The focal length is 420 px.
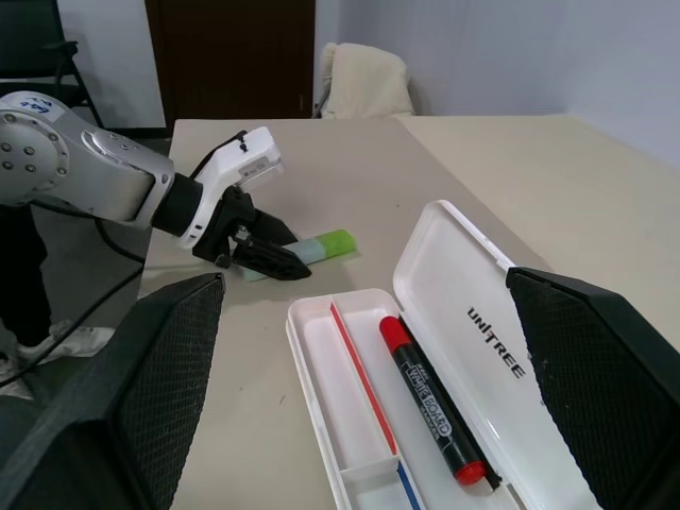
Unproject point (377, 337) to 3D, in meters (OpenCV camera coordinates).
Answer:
(0.035, 0.065, 0.328)

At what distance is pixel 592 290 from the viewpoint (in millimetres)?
79

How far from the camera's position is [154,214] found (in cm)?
32.3

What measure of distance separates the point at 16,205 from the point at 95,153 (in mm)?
68

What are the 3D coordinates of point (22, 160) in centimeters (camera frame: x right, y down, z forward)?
(-19.7, -6.0, 26.2)

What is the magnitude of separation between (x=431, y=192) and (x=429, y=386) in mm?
314

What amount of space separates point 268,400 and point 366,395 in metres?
0.07

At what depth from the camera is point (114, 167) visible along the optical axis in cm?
28.7

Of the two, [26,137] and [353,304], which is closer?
[26,137]

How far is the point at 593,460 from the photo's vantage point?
7.0 centimetres

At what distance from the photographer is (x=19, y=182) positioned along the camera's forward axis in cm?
26.8

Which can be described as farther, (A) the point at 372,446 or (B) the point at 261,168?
(B) the point at 261,168

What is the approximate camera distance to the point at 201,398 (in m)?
0.09

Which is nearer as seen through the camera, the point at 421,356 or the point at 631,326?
the point at 631,326

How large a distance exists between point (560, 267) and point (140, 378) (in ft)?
1.45

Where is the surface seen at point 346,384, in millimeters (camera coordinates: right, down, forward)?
(9, 91, 292)

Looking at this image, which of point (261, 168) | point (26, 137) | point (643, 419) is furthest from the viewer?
point (261, 168)

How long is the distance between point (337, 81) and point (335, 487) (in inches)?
47.11

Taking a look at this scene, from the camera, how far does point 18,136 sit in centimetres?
25.5

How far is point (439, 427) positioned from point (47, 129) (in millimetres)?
307

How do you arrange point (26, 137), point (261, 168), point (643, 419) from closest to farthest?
point (643, 419)
point (26, 137)
point (261, 168)

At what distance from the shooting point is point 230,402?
0.912 feet

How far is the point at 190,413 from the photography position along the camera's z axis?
0.256 feet
